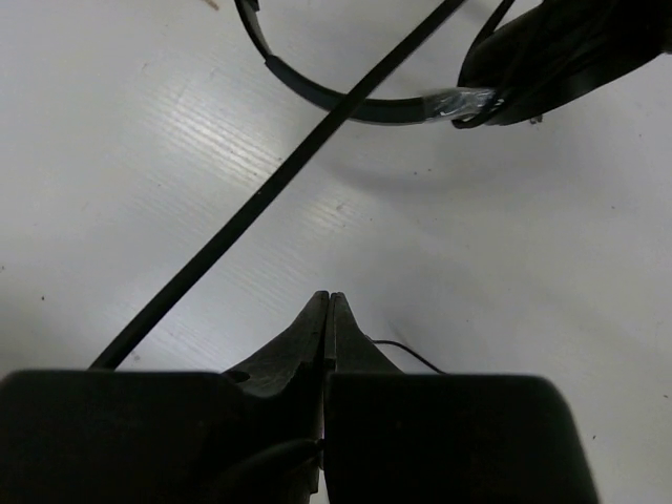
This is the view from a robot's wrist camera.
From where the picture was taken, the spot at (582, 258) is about 294 millimetres away.
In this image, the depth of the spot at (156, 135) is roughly 298 millimetres.
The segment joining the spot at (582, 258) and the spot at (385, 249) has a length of 142 millimetres.
